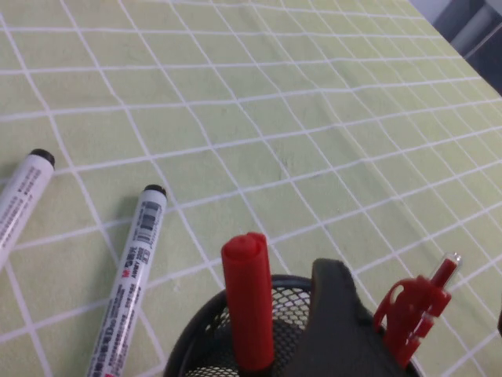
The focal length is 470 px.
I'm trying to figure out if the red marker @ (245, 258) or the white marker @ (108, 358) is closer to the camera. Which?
The red marker sits closer.
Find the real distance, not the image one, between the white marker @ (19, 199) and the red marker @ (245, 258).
Roughly 14.8cm.
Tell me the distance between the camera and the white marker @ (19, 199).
It's about 22.6cm away.
